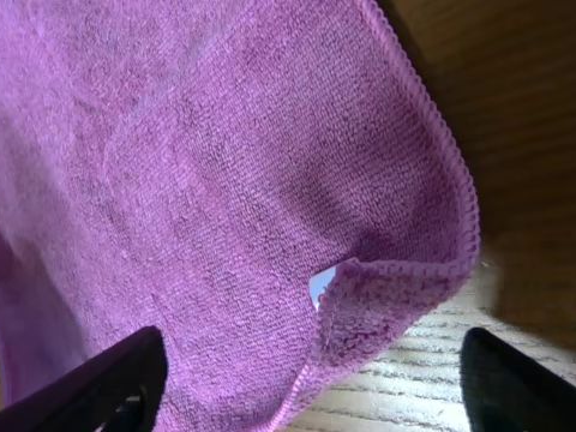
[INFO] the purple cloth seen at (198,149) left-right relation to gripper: Left.
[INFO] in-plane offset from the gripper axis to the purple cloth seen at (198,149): 4.2 centimetres to the left, 3.2 centimetres up.
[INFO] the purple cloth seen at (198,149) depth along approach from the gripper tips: 7.2 centimetres.
